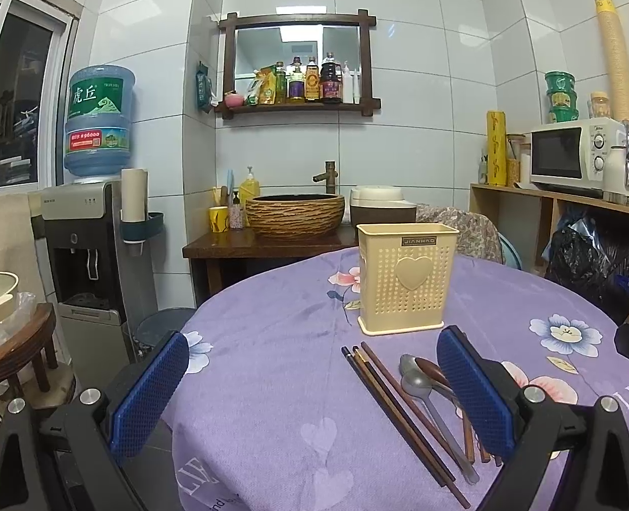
**Can you tell how far the woven basin at (295, 214) is from the camera (centimeters)?**
103.1 centimeters.

**Any idea how far the chopsticks at (401, 413) is from point (337, 116) (centimeters)?**
134.5 centimeters.

**Where along the depth axis is the chopsticks at (401, 413), counting from the camera (centimeters)?**
28.2 centimeters.

